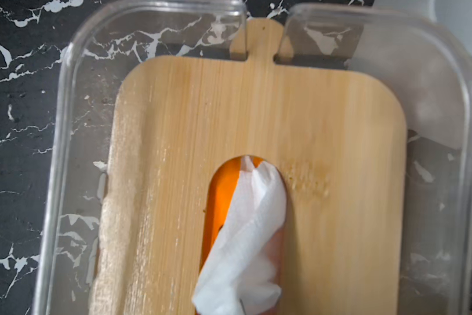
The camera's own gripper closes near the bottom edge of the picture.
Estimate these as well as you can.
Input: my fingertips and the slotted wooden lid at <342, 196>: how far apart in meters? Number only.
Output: 0.053
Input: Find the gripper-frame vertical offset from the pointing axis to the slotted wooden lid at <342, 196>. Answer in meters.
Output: 0.026 up
